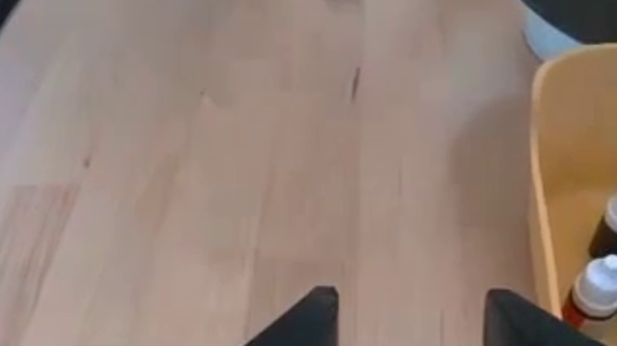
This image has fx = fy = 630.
Could you estimate how far pixel (28,269) is from the camera?
about 11.5 inches

Pixel (520,123) or pixel (168,327), which one's closer?
pixel (168,327)

Any idea how far pixel (28,269) is from pixel (520,123)?
about 10.0 inches

I'd like the distance from the camera to pixel (370,210).
about 11.9 inches

Let me know the depth of pixel (201,6).
about 17.0 inches

closer one? pixel (203,84) / pixel (403,284)
pixel (403,284)

